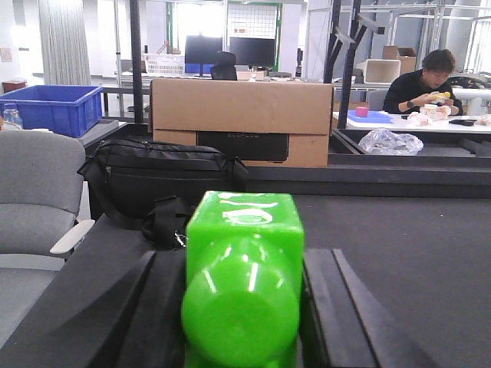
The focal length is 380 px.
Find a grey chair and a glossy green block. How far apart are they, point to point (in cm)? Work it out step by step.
Grey chair: at (34, 199), depth ≈ 119.6 cm
Glossy green block: at (244, 231), depth ≈ 9.1 cm
Difference in the image plane ≈ 63.7 cm
Depth difference = 119.6 − 9.1 = 110.5 cm
Total distance = √(difference in the image plane² + depth difference²) = √(63.7² + 110.5²) = 127.5 cm
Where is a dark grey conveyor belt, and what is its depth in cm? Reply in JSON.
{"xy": [399, 245], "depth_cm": 76.2}
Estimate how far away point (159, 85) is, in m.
0.974
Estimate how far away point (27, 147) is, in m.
1.204
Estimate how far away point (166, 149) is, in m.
0.832
